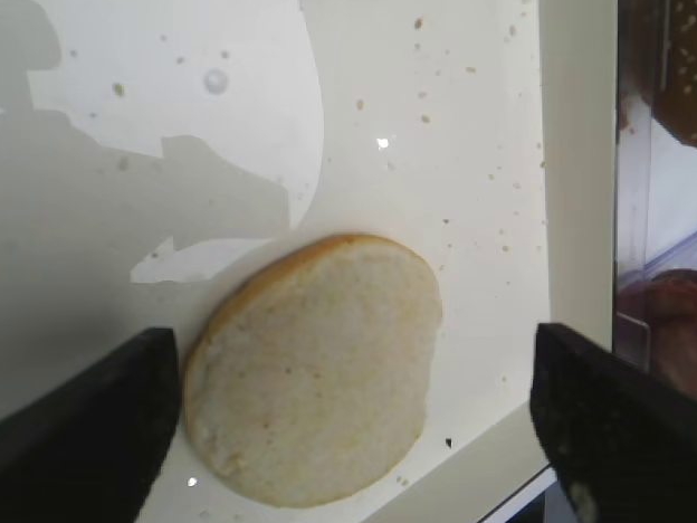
- the spot at (447, 336) z distance from camera: 20.8 cm
- sensor-to-spot at (486, 501) distance: 22.1 cm
- true distance the spot at (373, 411) to the spot at (239, 289): 6.3 cm
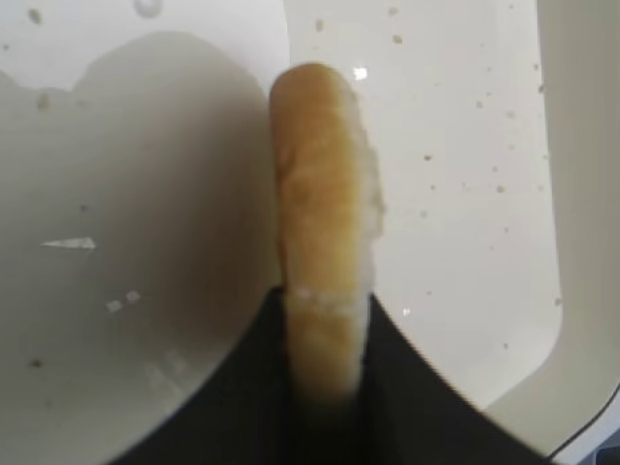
- the spot at (601, 394) z distance from camera: 24.1 cm
- sensor-to-spot at (34, 318) distance: 14.6 cm
- true distance the spot at (55, 74) to the spot at (199, 209): 4.5 cm
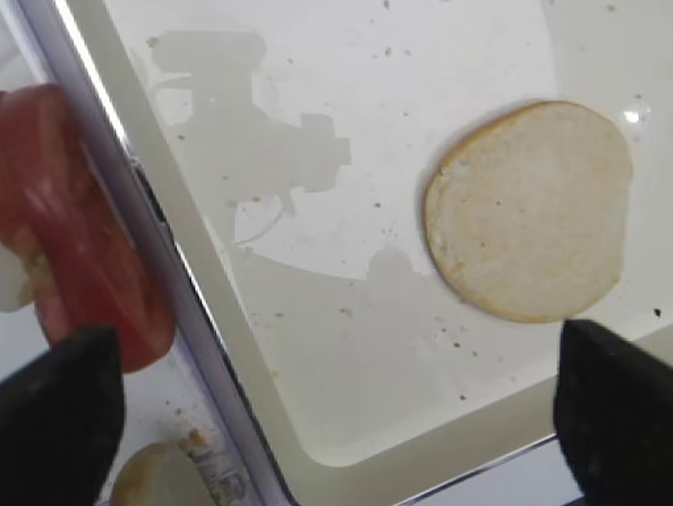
- the spot at (405, 378) z distance from camera: 28.0 cm
- sensor-to-spot at (141, 341) distance: 19.4 cm
- true distance the spot at (405, 378) to the spot at (141, 341): 12.6 cm
